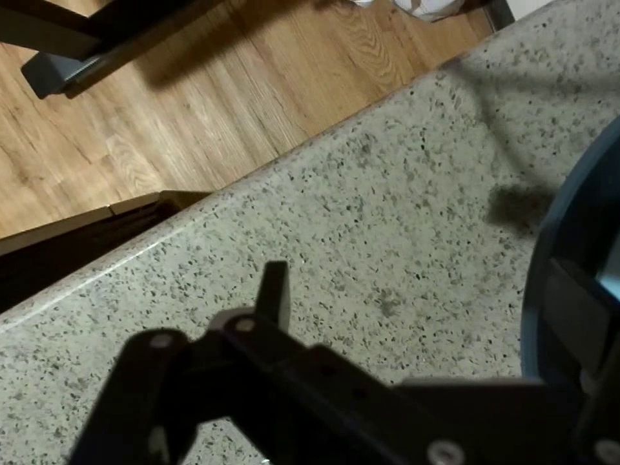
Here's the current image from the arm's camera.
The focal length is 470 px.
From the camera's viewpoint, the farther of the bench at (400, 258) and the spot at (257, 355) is the bench at (400, 258).
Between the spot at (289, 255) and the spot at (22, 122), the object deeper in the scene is the spot at (22, 122).
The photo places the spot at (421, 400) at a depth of 92 millimeters.
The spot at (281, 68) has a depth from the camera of 1116 millimeters.
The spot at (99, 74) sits 1143 millimeters from the camera.
